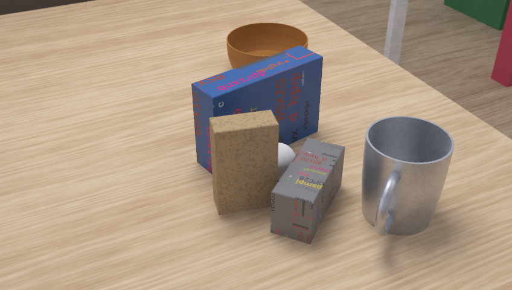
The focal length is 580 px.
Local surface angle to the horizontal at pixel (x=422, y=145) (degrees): 88
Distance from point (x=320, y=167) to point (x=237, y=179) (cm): 7.9
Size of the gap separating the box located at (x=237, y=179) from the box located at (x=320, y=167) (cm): 0.9
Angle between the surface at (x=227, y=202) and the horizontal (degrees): 90
